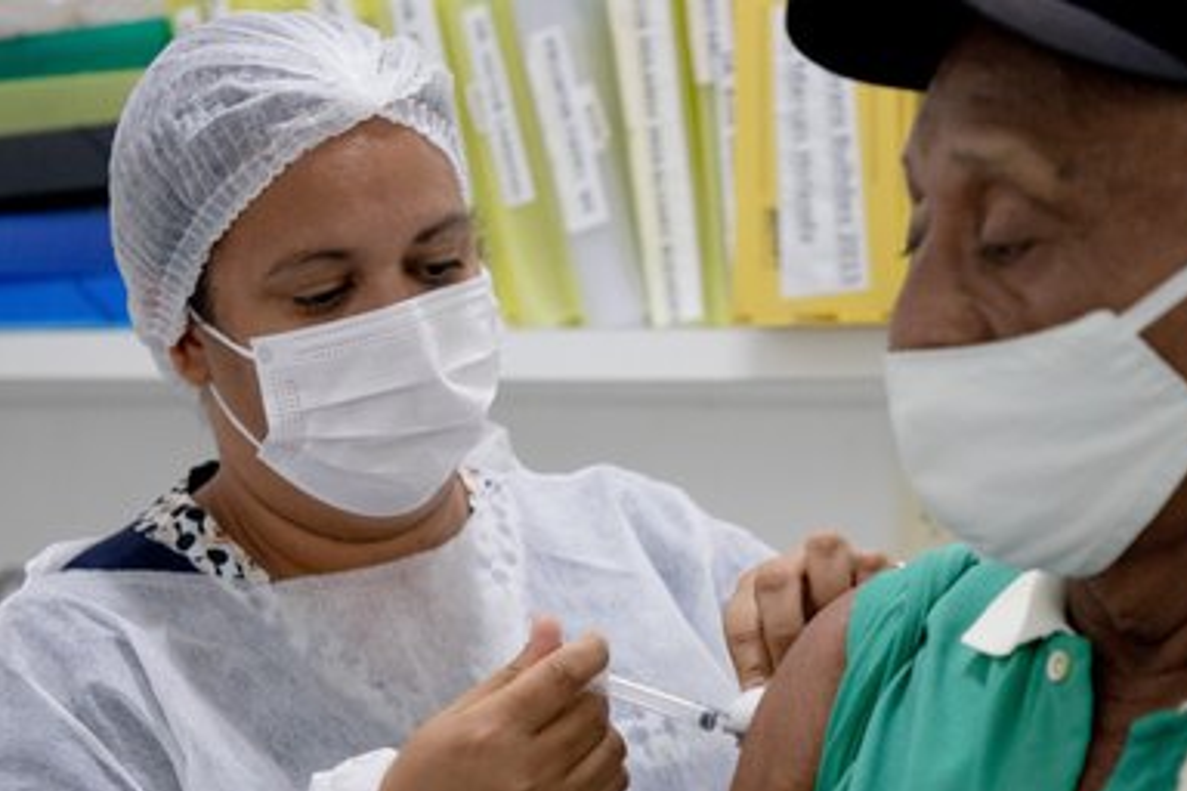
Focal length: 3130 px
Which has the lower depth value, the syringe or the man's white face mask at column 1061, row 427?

The man's white face mask is closer.

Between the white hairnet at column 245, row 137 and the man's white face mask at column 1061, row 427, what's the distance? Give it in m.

Around 0.57 m.

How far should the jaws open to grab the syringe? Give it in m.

Close to 0.01 m.

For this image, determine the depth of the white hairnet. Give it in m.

The camera is 1.56 m from the white hairnet.

